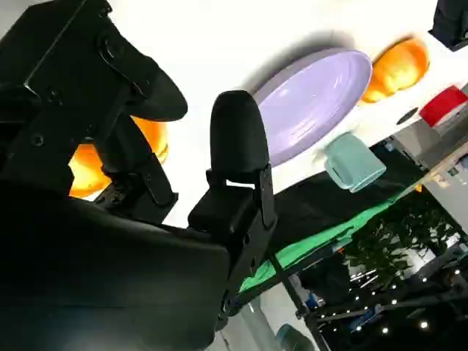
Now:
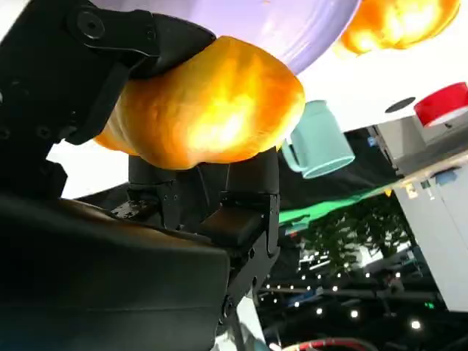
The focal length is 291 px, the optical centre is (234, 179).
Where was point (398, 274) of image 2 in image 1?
[457, 271]
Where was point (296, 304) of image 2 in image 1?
[358, 328]
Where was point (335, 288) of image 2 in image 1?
[394, 301]
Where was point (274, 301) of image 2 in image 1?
[334, 330]
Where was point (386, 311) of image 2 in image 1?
[457, 314]
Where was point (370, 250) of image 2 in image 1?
[418, 252]
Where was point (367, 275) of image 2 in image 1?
[424, 279]
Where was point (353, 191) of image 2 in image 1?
[387, 195]
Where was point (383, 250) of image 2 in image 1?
[433, 249]
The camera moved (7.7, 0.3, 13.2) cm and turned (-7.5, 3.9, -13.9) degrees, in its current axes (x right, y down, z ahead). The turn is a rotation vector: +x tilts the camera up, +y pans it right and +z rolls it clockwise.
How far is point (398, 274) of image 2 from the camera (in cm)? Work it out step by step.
In image 1: (457, 271)
Lens distortion: small
Corrected for the turn = (457, 271) rotated by (7.5, -3.9, 13.9) degrees = (398, 272)
Shift in y = 272 - 274 = -2 px, too small to triangulate
Depth ~ 461.5 cm
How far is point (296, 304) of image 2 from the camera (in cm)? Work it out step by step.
In image 1: (358, 328)
Lens distortion: small
Corrected for the turn = (358, 328) rotated by (7.5, -3.9, 13.9) degrees = (297, 301)
Shift in y = 301 - 304 = -3 px, too small to triangulate
Depth ~ 474.6 cm
